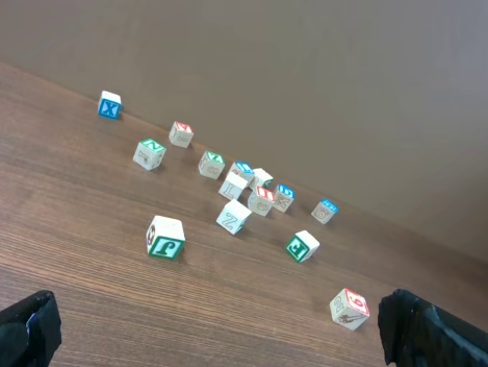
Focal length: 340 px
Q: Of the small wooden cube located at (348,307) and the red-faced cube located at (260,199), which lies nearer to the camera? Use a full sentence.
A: Weighing the small wooden cube located at (348,307) against the red-faced cube located at (260,199) for camera distance, the nearer is the small wooden cube.
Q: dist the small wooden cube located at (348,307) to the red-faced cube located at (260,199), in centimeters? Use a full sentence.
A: The distance of the small wooden cube located at (348,307) from the red-faced cube located at (260,199) is about 19.1 cm.
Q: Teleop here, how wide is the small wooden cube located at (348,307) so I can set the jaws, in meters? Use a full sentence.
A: From the image, the width of the small wooden cube located at (348,307) is estimated at 0.039 m.
